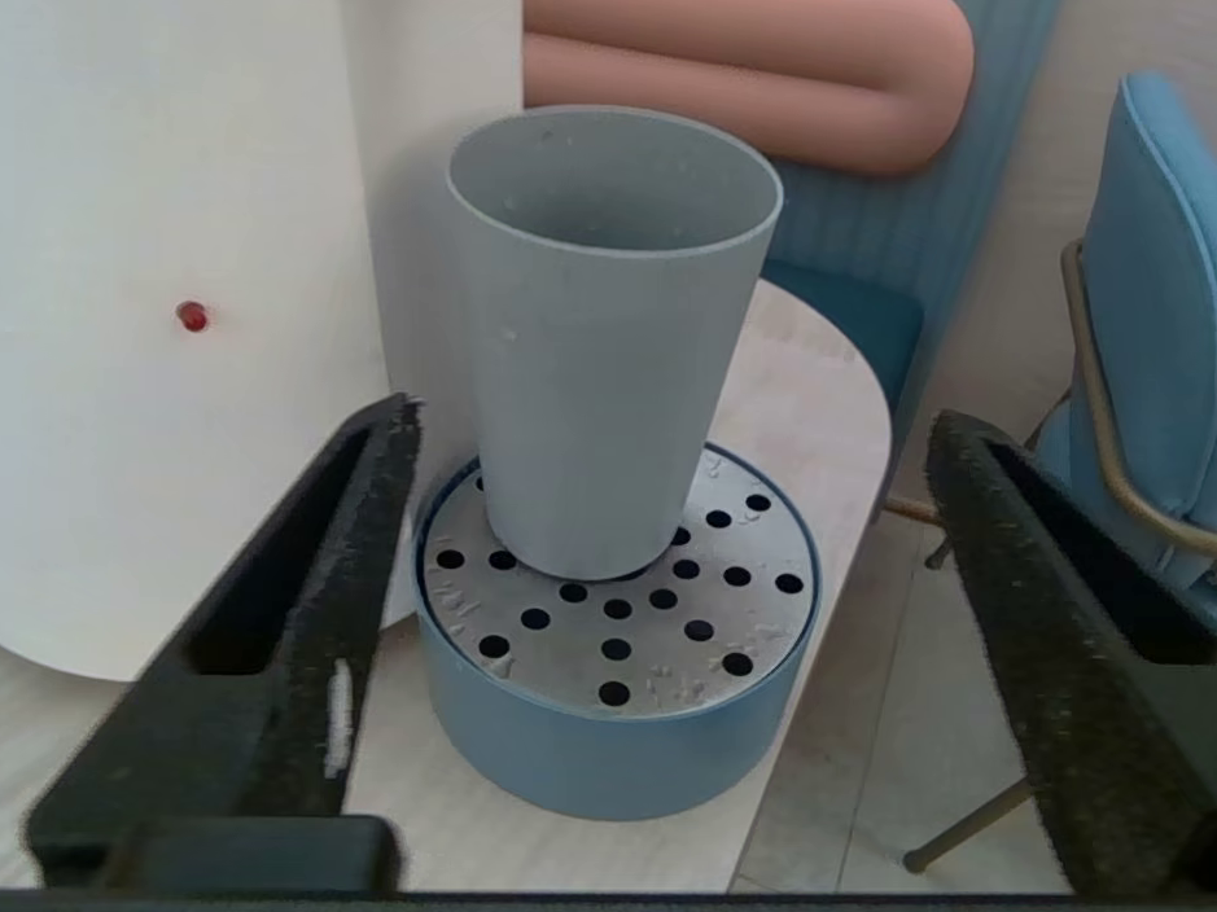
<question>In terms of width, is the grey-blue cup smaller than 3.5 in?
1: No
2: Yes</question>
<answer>2</answer>
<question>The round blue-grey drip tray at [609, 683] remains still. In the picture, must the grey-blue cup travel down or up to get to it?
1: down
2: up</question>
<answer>1</answer>
